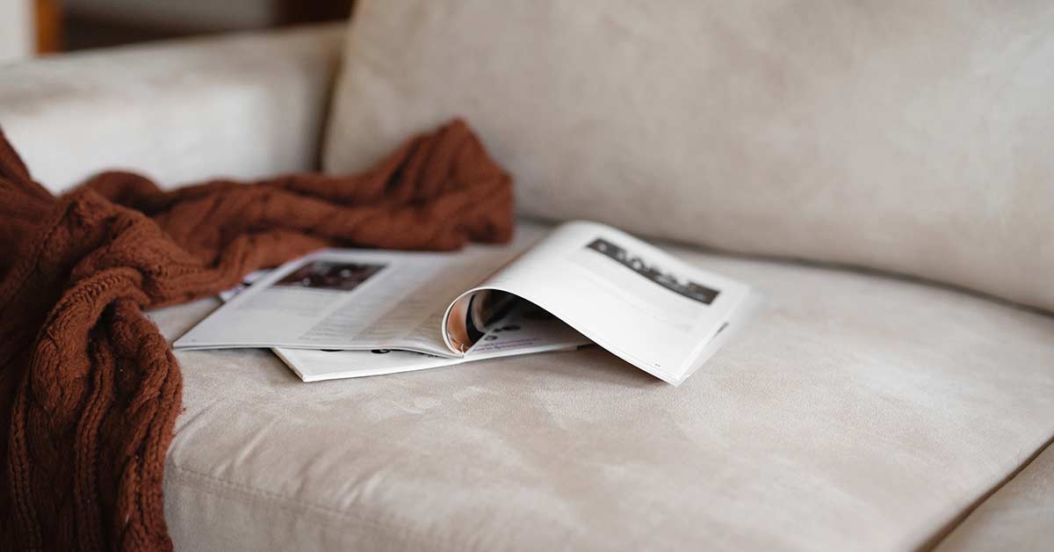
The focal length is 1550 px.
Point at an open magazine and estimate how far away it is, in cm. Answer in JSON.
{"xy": [481, 306], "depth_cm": 101.0}
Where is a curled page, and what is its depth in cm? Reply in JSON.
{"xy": [610, 298], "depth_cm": 100.4}
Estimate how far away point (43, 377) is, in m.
0.928
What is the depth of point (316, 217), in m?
1.170
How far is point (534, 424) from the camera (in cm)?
89.7
